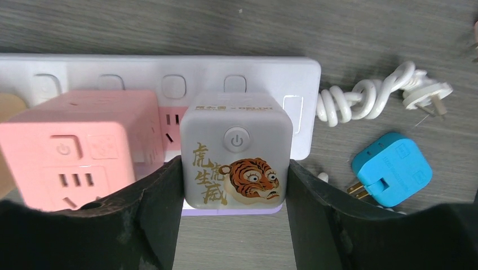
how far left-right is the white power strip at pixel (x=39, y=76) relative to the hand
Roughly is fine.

13 cm to the left

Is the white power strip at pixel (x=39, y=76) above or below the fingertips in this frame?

above

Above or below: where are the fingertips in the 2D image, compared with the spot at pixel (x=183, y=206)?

above

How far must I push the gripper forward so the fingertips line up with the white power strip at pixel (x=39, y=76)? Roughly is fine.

5 cm

